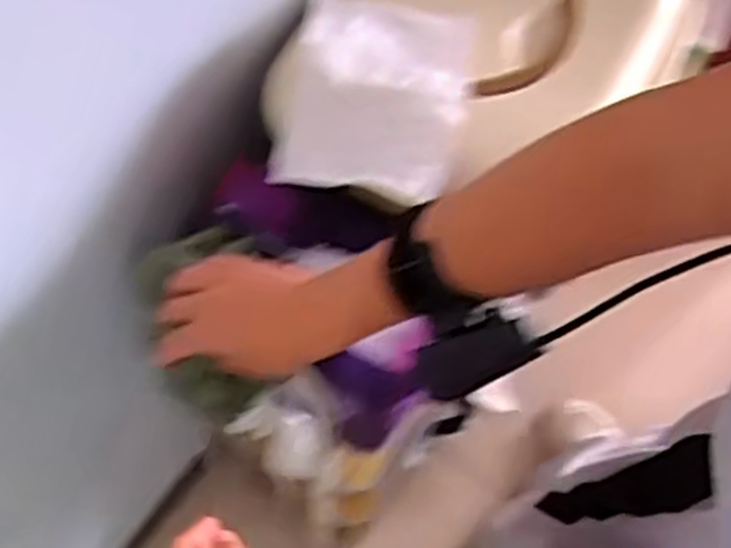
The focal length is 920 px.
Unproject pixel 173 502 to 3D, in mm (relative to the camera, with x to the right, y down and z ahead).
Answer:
(-253, 298, 1227)

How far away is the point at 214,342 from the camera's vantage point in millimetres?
590

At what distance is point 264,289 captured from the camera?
567mm

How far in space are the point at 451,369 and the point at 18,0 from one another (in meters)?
0.690

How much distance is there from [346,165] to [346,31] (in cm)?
11.0

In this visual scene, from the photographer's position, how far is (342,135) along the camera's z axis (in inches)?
25.80

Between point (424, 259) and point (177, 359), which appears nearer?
point (424, 259)

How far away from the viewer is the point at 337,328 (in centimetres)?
53.6

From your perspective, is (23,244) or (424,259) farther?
(23,244)

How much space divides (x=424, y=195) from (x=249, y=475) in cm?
69.0

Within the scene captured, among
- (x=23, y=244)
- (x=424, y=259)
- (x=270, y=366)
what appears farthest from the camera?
(x=23, y=244)

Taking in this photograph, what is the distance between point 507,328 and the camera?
48.3 centimetres

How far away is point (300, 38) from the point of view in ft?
2.193

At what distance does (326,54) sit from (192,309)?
0.210m

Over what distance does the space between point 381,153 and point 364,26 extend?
4.36 inches

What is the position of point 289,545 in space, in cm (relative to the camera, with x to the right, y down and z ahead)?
(-10.4, 36.7, 128.0)

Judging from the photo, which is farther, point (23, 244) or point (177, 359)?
point (23, 244)

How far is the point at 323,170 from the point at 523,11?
0.685 feet

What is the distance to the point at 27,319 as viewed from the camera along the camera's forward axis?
112.8 centimetres

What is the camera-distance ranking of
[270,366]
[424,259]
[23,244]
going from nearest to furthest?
[424,259]
[270,366]
[23,244]

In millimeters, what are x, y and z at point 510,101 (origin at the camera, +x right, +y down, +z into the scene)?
(105, -127, 671)

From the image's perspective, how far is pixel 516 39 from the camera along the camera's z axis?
72.0 cm

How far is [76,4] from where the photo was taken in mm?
982
